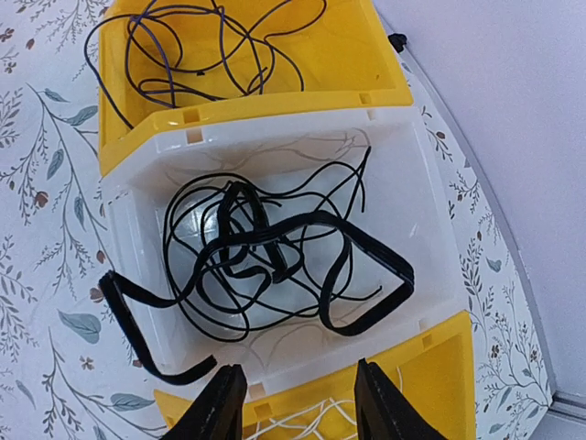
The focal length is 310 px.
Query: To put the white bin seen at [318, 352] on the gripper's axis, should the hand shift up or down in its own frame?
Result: Down
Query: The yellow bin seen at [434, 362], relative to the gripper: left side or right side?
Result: Right
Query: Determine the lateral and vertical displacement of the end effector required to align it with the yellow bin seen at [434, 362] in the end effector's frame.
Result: 85 mm right, then 63 mm down
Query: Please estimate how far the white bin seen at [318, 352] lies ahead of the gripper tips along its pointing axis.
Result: Approximately 32 mm
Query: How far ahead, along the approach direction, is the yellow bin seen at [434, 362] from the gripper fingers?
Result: Approximately 49 mm
